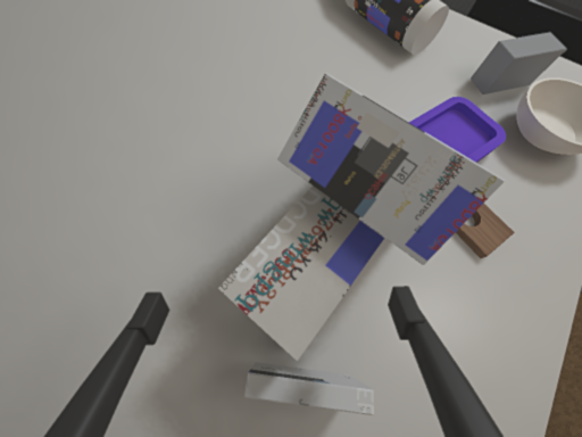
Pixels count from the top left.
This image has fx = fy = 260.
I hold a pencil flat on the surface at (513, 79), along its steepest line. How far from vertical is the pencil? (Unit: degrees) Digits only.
0
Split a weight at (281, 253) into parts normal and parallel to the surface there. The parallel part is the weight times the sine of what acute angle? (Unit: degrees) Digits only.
0
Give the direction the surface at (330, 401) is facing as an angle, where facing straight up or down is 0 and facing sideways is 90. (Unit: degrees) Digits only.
0
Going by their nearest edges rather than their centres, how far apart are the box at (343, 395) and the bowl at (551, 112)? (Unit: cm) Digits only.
28.1
